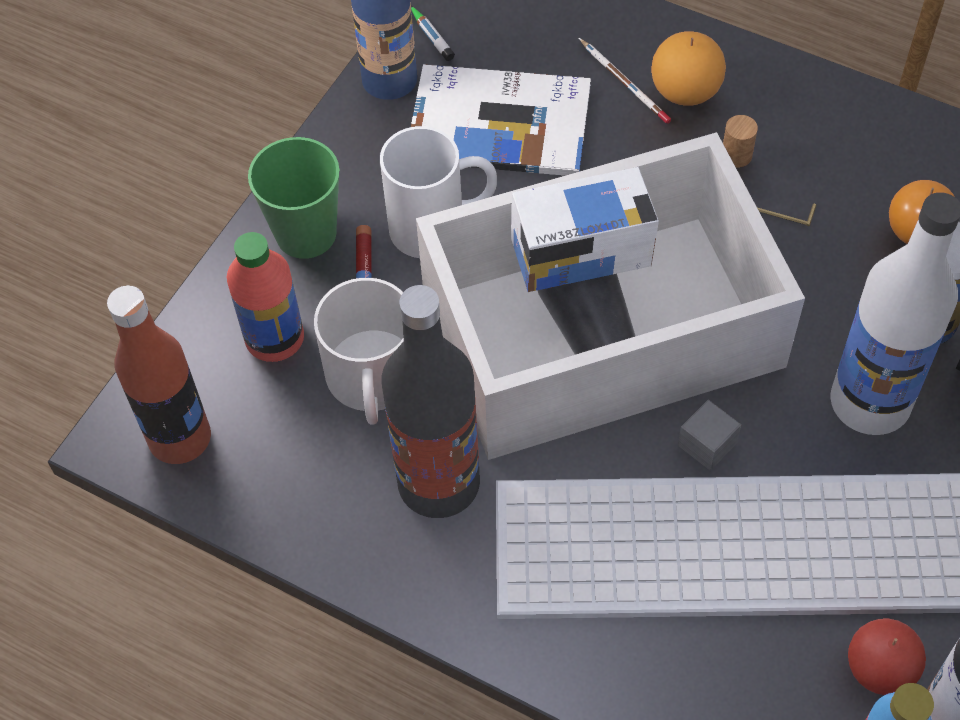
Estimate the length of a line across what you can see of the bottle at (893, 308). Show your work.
True span ~ 7.4 cm
Edge pixels: (862, 295), (945, 330)
Apparent span = sqrt((945 - 862)**2 + (330 - 295)**2) = 90 px
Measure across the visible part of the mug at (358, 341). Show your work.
True span ~ 12.3 cm
Edge pixels: (357, 278), (360, 409)
Apparent span = sqrt((360 - 357)**2 + (409 - 278)**2) = 131 px
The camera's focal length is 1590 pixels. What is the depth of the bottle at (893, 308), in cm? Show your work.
Distance = focal length * true span / apparent span = 1590 * 7.4 / 90 = 130.7 cm
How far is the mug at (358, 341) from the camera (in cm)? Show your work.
Distance = focal length * true span / apparent span = 1590 * 12.3 / 131 = 149.3 cm
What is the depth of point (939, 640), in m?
1.370
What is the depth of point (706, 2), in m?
2.606
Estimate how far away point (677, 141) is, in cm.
165.9
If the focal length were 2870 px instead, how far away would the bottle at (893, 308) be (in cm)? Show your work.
Distance = focal length * true span / apparent span = 2870 * 7.4 / 90 = 236.0 cm
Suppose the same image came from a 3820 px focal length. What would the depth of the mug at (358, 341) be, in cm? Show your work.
Distance = focal length * true span / apparent span = 3820 * 12.3 / 131 = 358.7 cm
